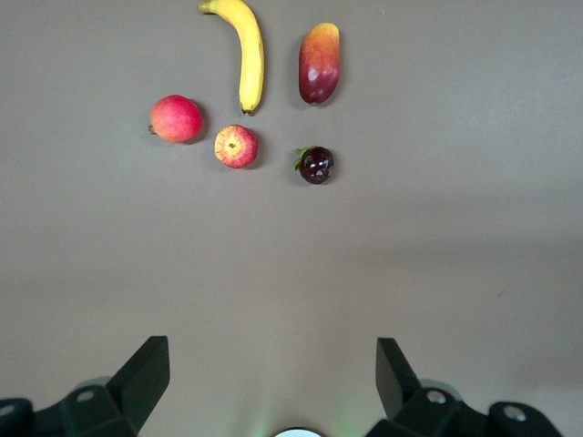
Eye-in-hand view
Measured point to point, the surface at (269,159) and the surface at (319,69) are 17.0 cm apart.
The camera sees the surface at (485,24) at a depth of 56.0 cm.
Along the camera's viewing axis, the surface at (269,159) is 61.9 cm out.
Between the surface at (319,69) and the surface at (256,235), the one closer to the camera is the surface at (319,69).
